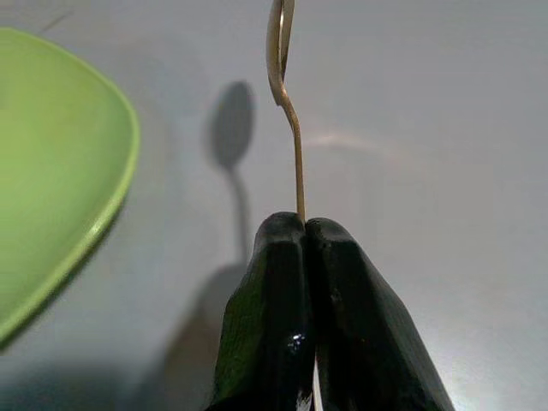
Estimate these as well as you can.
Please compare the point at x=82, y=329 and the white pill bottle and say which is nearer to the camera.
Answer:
Not visible.
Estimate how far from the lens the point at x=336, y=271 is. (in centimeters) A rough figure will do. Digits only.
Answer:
7
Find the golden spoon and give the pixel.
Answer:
x=281, y=89
